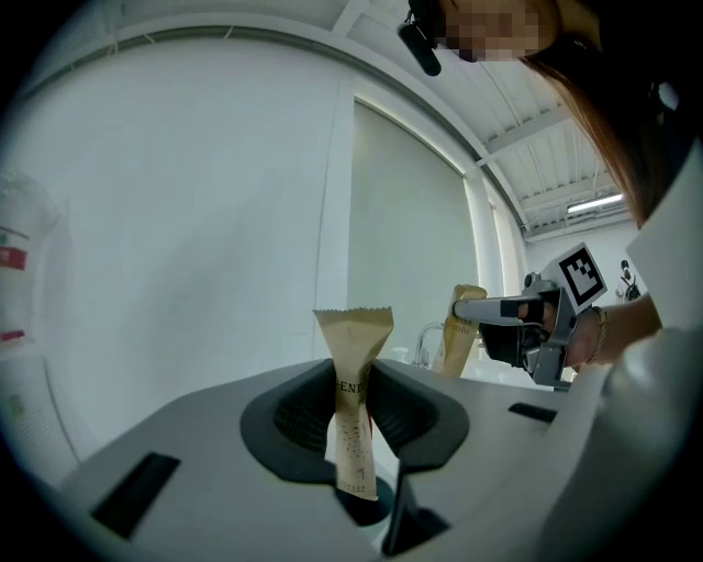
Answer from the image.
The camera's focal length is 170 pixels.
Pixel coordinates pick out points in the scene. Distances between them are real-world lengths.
Pixel (237, 142) lies at a distance from pixel (267, 330) of about 63.4 cm.
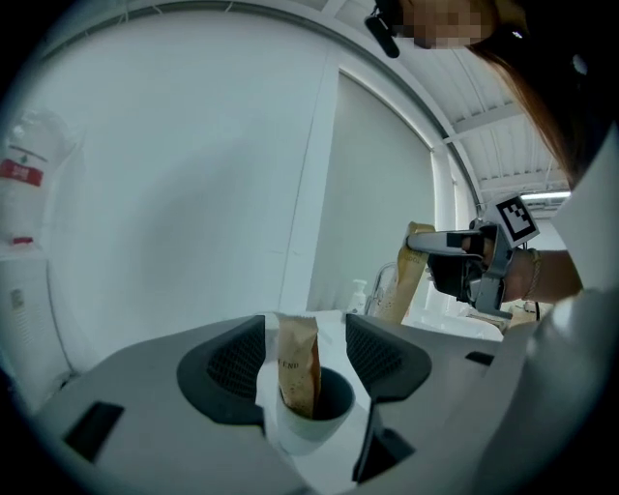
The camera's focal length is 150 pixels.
Pixel (258, 266) lies at a distance from pixel (279, 306) of about 15.5 cm.
